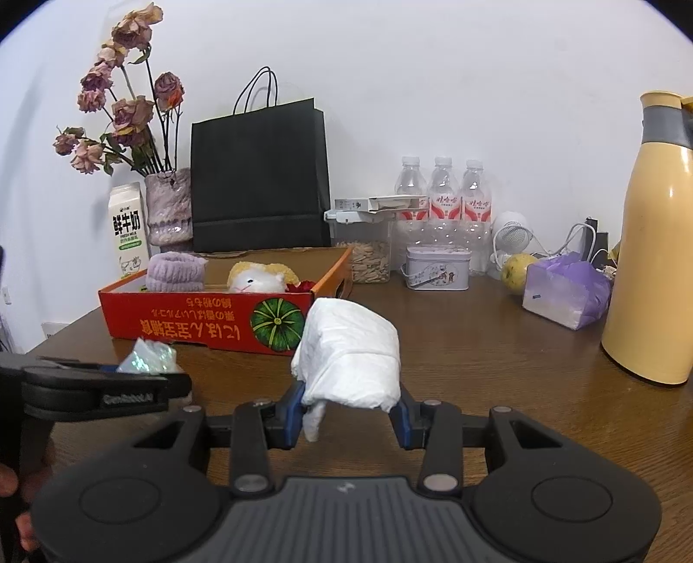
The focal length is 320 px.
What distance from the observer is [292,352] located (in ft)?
1.069

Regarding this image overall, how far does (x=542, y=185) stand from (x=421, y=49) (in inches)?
14.61

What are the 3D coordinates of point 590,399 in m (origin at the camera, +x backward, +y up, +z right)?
(-0.224, -0.079, 0.220)

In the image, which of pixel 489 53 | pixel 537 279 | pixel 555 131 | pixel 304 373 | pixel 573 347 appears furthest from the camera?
pixel 555 131

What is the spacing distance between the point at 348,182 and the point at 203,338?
417mm

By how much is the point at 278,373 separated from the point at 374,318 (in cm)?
18.1

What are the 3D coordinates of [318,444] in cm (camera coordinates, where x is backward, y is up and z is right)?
(-21.2, -9.3, -2.1)

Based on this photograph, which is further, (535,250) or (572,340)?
(535,250)

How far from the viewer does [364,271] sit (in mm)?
545

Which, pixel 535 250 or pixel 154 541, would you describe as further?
pixel 535 250

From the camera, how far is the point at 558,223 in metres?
0.560

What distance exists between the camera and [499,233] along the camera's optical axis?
526 millimetres

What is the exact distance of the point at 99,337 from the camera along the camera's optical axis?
1.254 feet

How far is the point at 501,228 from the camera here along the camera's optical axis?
1.657ft

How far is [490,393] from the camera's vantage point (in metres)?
0.253

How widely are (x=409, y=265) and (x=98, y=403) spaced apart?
0.462 metres

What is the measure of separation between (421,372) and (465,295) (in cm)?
24.0

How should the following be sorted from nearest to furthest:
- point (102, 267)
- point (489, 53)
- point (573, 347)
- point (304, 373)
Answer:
point (304, 373), point (573, 347), point (489, 53), point (102, 267)

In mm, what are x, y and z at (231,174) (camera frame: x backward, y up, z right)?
(-507, 244, -206)

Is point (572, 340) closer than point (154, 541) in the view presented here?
No

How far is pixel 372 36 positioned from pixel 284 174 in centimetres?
36.0

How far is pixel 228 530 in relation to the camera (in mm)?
42

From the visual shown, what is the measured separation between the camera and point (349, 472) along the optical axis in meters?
0.187
